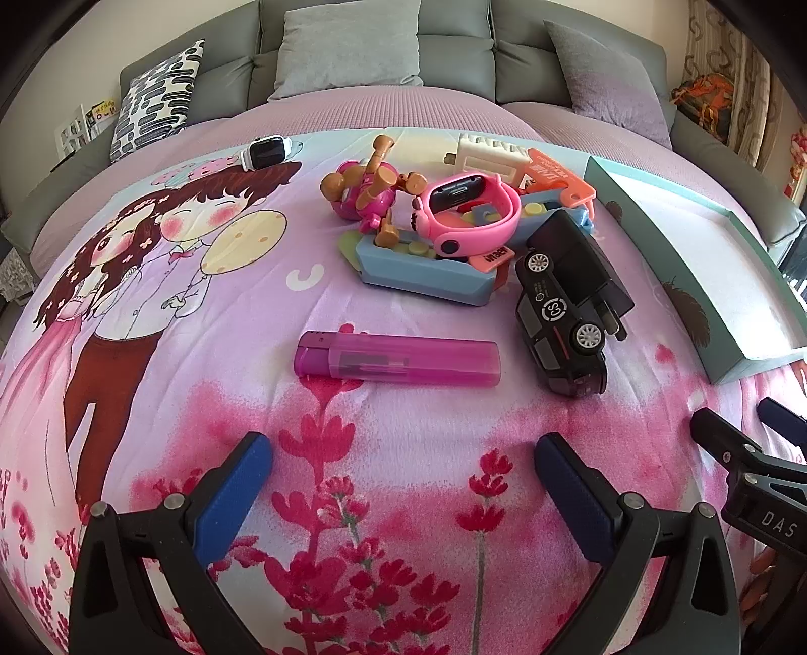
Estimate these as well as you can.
As the camera sees it, on which side, right or left, is the pink lighter free to be touched without a sideways swipe also catching the black toy car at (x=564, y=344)?
left
If the black toy car and the pink lighter got mixed up and traded places, where would the black toy car sit relative to the pink lighter afterward, left or right?
left
